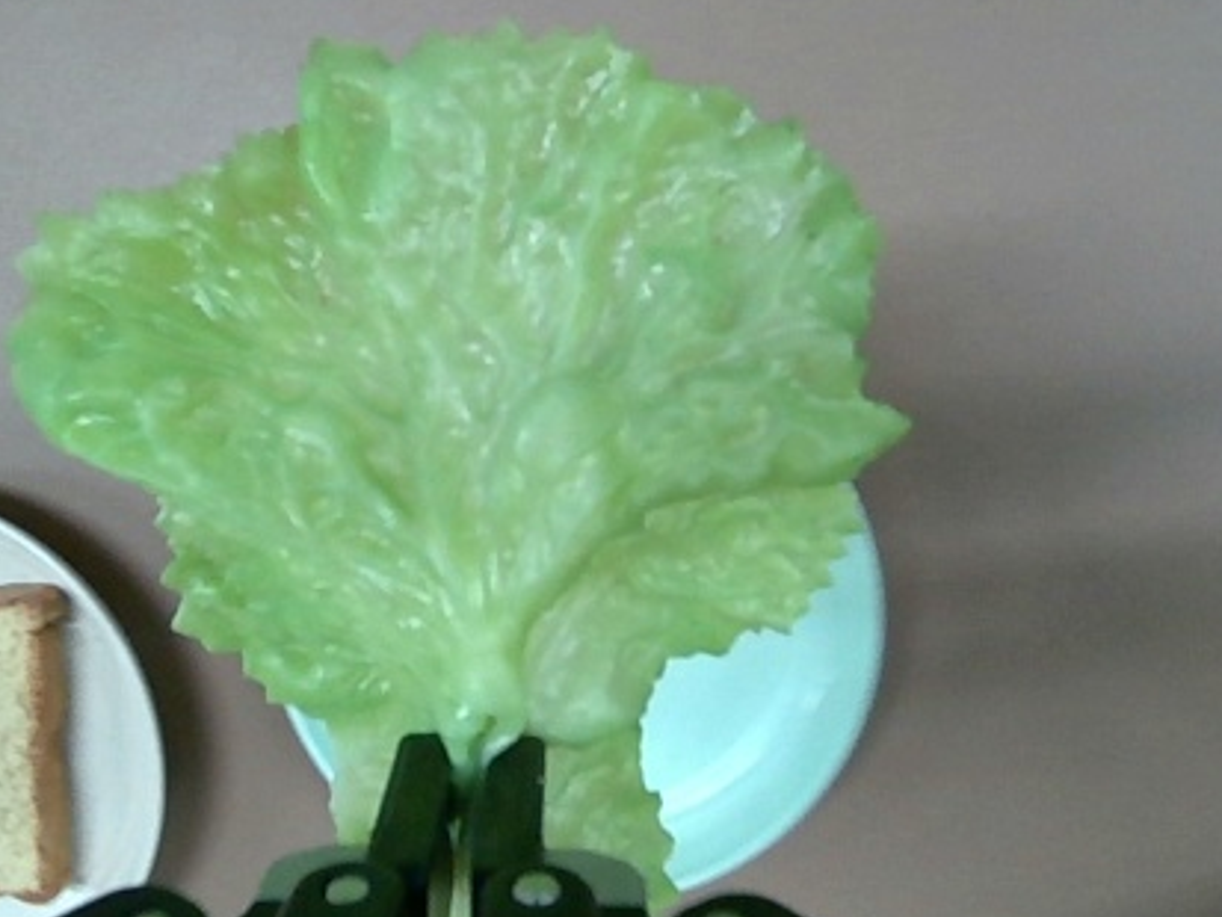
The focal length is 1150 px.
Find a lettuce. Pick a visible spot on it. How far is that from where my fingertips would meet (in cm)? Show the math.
Where the fingertips would meet: pixel (475, 809), depth ≈ 16.4 cm
Lettuce: pixel (474, 374), depth ≈ 14.8 cm
Ahead = object depth - fingertip depth = 14.8 - 16.4 = -1.6 cm
Right of the fingertips ≈ 0.1 cm
Down from the fingertips ≈ -6.2 cm
Distance = √(ahead² + right² + down²) = √((-1.6)² + 0.1² + (-6.2)²) = 6.4 cm
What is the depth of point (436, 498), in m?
0.149
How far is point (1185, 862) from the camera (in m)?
0.381
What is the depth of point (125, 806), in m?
0.419
